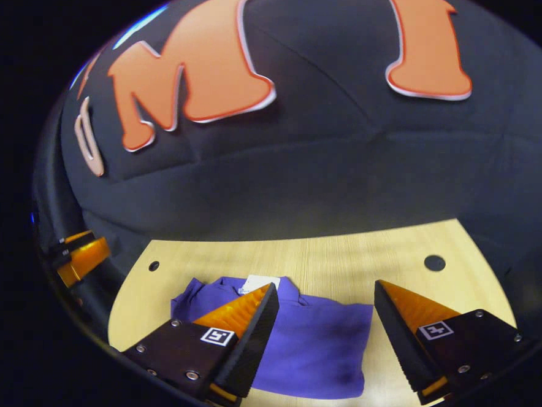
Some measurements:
Prompt: The point at (237, 212) is less than 70 cm from camera, true?
Response: Yes

Prompt: Out of the point at (233, 196) and the point at (192, 161), which one is the farther away? Use a full sentence.
Response: Ranking the point at (233, 196) and the point at (192, 161) by depth, the farther comes out as the point at (233, 196).

Prompt: Of the point at (406, 121) and the point at (157, 211), which lies nearer to the camera? Use a full sentence.
Response: For the point at (406, 121) versus the point at (157, 211), closer to the camera is the point at (406, 121).

Prompt: From where this photo was taken, how far away is the point at (168, 159)? Use a full sentence.
Response: The point at (168, 159) lies at roughly 36.4 cm from the camera.

Prompt: I want to know how far the point at (399, 96) is from the camera. Use a full sentence.
Response: The z-distance from the camera to the point at (399, 96) is 20.0 cm.

Prompt: Could you work out the distance between the point at (192, 161) and the point at (237, 212)? Use a full sentence.
Response: A straight line from the point at (192, 161) to the point at (237, 212) would be 17.2 cm long.

